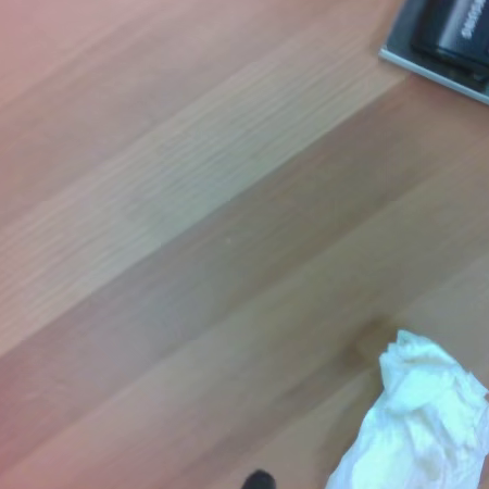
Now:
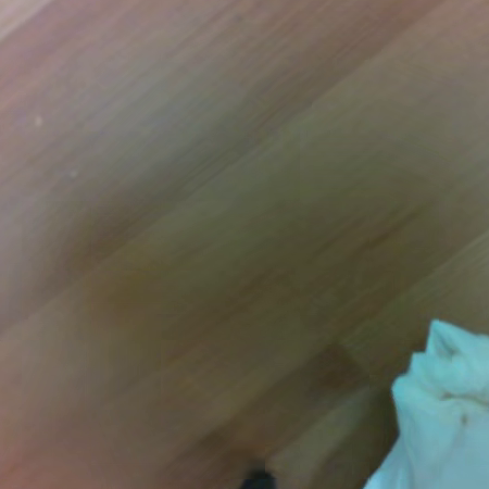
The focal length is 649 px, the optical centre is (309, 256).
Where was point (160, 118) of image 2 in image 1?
[268, 261]
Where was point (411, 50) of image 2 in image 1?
[377, 232]
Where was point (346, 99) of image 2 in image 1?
[349, 252]
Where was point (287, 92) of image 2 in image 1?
[323, 250]
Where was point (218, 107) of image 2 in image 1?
[293, 256]
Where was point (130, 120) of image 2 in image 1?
[255, 261]
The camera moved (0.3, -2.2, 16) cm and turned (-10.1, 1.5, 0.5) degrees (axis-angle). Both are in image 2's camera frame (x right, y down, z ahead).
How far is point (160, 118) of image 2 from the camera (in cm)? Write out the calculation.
In image 1: (268, 261)
Lens distortion: small
Without the rotation = (268, 261) rotated by (10.1, -1.5, -0.5) degrees = (250, 146)
Shift in x = 250 - 160 = 90 px
Pixels from centre = 250 - 309 = -59 px
Depth = (focal length · move right - pixels from centre · move ahead) / shift = (649 · 0.3 - (-59) · 16) / 90 = (194.7 - (-944)) / 90 = 1138.7 / 90 = 12.7 cm
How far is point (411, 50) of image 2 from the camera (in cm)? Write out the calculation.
In image 1: (377, 232)
Lens distortion: small
Without the rotation = (377, 232) rotated by (10.1, -1.5, -0.5) degrees = (360, 115)
Shift in y = 115 - 50 = 65 px
Pixels from centre = 115 - 256 = -141 px
Depth = (focal length · move down - pixels from centre · move ahead) / shift = (649 · (-2.2) - (-141) · 16) / 65 = (-1427.8 - (-2256)) / 65 = 828.2 / 65 = 12.7 cm
